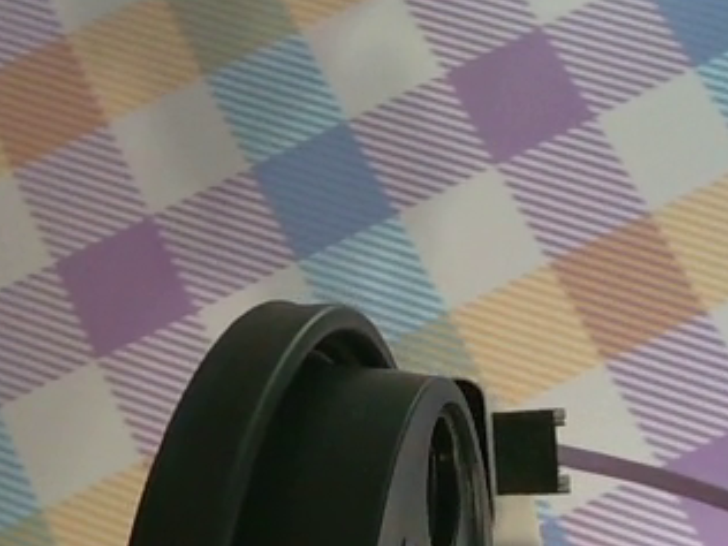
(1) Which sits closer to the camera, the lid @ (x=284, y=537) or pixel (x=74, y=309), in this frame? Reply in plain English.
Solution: Comparing how far the lid @ (x=284, y=537) and pixel (x=74, y=309) are from the camera, the nearer is the lid @ (x=284, y=537).
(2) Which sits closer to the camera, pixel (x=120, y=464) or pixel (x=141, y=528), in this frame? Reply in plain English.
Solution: Comparing how far pixel (x=120, y=464) and pixel (x=141, y=528) are from the camera, the nearer is pixel (x=141, y=528).
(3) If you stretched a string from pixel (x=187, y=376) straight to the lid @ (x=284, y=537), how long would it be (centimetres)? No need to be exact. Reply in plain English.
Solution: The distance separating pixel (x=187, y=376) and the lid @ (x=284, y=537) is roughly 63 cm.
